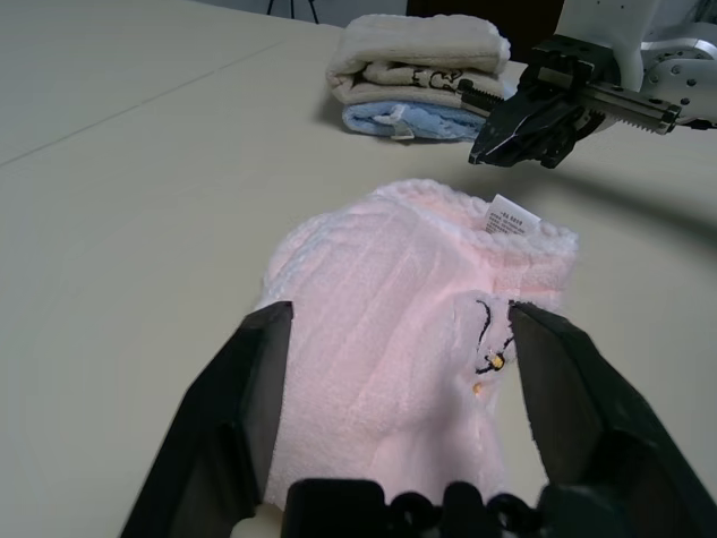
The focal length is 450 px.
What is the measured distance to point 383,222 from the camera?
0.21 meters

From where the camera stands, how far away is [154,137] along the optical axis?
1.346ft

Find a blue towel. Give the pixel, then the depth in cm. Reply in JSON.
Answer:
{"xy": [404, 120], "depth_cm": 41.5}

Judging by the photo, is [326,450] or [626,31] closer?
[326,450]

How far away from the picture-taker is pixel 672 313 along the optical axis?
28.6 cm

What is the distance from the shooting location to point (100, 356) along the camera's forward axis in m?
0.23

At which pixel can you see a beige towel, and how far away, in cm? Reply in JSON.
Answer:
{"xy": [421, 51], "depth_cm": 40.1}

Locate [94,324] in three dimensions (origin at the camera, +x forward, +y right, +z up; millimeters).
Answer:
(245, -146, -31)

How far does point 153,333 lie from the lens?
24.3 centimetres

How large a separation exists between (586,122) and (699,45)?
7.8 cm

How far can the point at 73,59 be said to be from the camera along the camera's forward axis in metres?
0.55

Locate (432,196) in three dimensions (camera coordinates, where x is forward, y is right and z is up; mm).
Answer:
(243, 40, 39)

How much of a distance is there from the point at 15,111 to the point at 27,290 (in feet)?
0.90

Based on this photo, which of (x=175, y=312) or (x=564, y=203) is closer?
(x=175, y=312)

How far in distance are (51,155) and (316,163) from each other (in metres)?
0.22

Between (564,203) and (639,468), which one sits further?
(564,203)

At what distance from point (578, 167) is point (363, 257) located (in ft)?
1.09

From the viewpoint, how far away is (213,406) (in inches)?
3.13

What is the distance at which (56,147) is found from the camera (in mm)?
384
